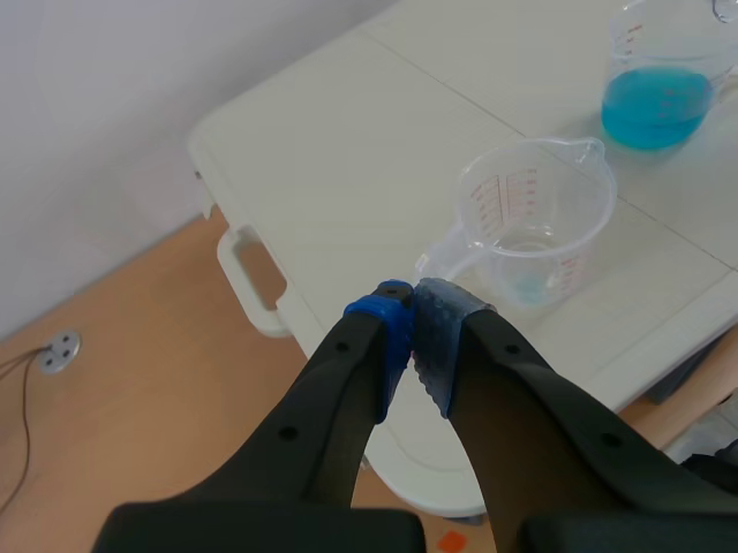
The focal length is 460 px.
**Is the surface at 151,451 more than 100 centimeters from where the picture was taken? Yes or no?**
No

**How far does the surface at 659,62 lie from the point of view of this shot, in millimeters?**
376 millimeters

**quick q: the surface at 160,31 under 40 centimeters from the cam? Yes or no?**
No

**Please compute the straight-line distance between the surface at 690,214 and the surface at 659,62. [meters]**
0.14 meters

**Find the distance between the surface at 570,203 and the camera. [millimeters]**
303 millimeters

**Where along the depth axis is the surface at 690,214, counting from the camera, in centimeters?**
33 centimeters

